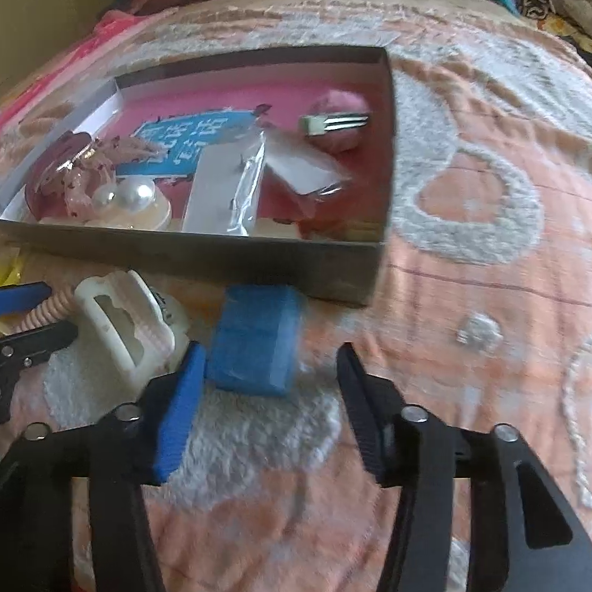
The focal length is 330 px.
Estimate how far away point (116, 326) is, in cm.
13.3
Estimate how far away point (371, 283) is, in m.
0.12
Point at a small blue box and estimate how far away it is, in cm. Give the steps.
Position in the image: (257, 334)
Edges: (246, 394), (264, 285)
Span in the image = sqrt((264 - 246)^2 + (394 - 285)^2) = 110 px
Actual span: about 4.3 cm
Distance from the camera = focal length * actual span / span in the image = 330 * 4.3 / 110 = 12.9 cm
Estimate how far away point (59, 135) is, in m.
0.26
